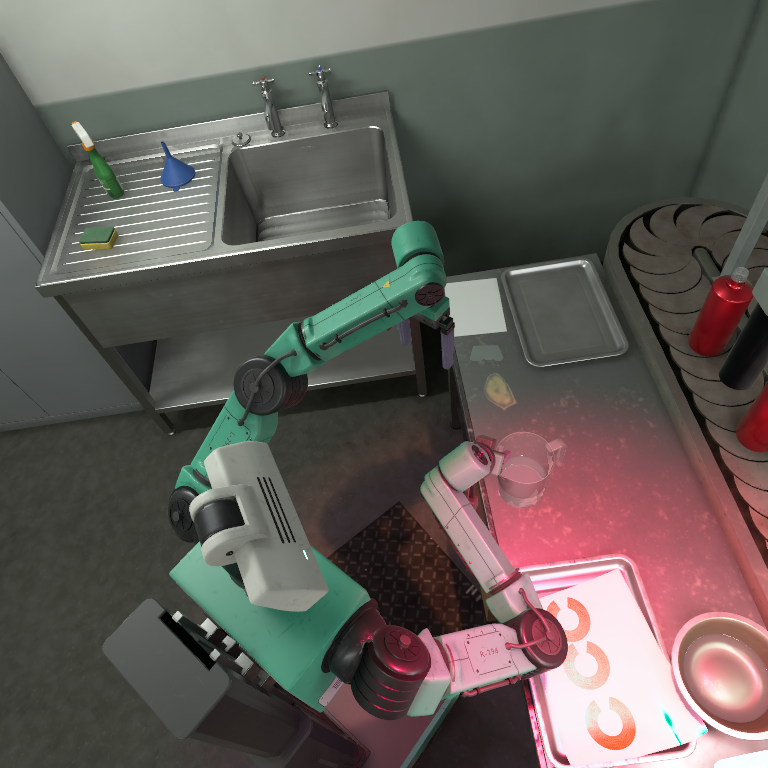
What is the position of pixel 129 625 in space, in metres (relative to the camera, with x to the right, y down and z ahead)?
(-0.323, 0.307, 0.765)

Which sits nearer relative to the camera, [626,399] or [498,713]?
[626,399]

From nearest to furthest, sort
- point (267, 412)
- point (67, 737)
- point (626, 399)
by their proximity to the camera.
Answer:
point (267, 412), point (626, 399), point (67, 737)

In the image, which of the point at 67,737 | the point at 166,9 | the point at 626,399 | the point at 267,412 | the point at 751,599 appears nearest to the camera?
the point at 267,412

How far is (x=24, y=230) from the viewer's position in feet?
5.816

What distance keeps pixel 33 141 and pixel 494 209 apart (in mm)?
1645

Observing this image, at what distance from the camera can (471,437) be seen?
56.46 inches

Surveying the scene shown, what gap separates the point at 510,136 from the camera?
86.03 inches

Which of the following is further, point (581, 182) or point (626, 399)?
point (581, 182)

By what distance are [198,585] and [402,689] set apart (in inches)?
12.40

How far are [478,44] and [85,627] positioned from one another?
2.321 meters

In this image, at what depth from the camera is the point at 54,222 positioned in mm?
1942

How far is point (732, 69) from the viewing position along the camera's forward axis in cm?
206.4

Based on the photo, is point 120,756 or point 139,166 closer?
point 120,756

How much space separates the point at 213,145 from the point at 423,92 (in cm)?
73.0

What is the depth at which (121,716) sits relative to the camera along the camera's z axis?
187.8 centimetres

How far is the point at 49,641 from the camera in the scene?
204.0 centimetres

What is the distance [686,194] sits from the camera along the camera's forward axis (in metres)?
2.482

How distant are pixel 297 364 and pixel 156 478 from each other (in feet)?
5.630

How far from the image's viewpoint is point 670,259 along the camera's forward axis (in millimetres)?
1612

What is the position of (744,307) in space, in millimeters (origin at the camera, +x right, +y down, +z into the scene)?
(768, -163, 1284)

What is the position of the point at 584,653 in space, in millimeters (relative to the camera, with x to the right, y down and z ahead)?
(378, 508, 1136)

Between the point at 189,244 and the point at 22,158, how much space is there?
1.942ft
